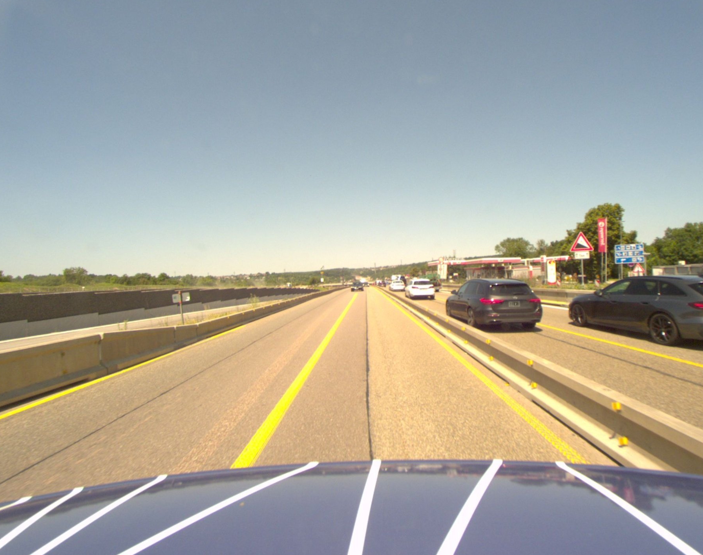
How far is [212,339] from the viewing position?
466 inches

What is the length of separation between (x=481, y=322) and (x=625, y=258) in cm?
3798

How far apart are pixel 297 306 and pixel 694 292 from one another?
21248 mm

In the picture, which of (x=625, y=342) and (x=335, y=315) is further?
(x=335, y=315)

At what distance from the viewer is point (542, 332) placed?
9109 mm

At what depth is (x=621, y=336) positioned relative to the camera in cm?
860

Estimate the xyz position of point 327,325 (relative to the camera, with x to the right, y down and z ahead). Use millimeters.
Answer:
(-820, 1765, 13176)

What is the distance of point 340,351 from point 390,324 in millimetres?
4584

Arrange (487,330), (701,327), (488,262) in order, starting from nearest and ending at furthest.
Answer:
(701,327)
(487,330)
(488,262)

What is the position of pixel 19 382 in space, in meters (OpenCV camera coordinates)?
(-4.88, 1.56, 5.68)

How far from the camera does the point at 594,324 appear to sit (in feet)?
29.3

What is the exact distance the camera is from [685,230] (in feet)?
211

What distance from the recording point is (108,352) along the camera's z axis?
287 inches

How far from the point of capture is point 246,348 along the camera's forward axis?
9.56m

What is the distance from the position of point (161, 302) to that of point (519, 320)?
69799 mm

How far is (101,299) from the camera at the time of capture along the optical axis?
53.0 metres

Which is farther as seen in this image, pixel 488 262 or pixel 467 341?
pixel 488 262

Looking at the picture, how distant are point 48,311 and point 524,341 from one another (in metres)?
53.7

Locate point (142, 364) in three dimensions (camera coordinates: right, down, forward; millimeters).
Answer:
(-4486, 1885, 8108)

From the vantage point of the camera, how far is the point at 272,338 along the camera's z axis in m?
10.9

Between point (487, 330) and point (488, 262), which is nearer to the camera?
point (487, 330)

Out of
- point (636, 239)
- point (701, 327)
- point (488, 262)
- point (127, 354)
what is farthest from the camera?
point (488, 262)

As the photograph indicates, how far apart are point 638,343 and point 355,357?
6.48m
